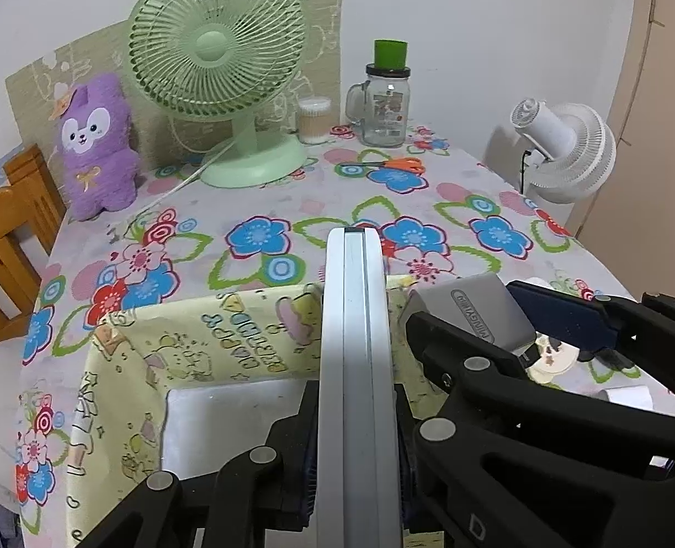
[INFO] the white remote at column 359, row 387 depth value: 8.6cm
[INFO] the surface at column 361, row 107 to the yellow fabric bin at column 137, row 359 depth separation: 33.3cm
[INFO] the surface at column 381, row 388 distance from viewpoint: 8.6cm
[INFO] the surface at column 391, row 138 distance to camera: 53.1cm
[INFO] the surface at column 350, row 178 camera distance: 46.7cm
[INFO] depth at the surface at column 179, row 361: 20.7cm
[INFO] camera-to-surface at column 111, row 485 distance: 12.5cm
